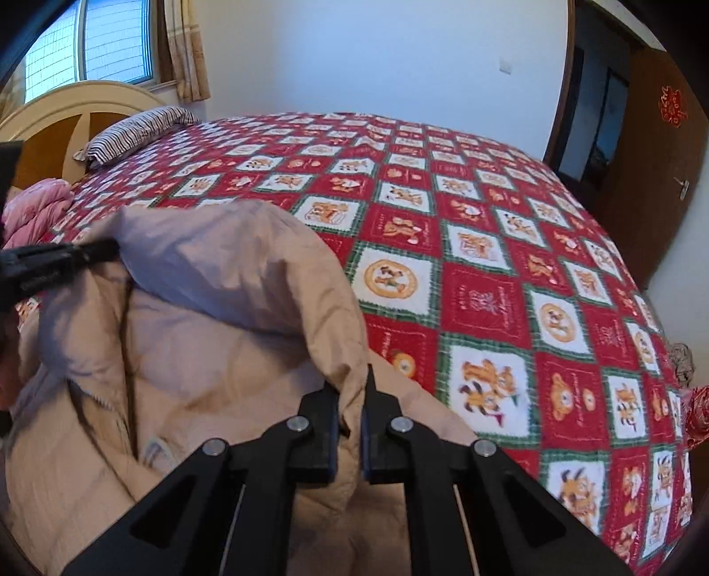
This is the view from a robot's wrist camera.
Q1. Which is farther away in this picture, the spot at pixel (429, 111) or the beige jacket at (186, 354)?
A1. The spot at pixel (429, 111).

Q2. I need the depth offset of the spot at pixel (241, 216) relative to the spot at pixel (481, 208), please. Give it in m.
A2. -0.229 m.

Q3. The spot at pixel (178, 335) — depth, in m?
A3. 0.176 m.

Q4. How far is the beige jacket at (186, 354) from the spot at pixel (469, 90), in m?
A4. 1.982 m.

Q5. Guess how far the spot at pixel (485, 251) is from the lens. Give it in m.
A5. 0.297 m.

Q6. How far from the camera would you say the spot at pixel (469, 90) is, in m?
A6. 1.219 m.

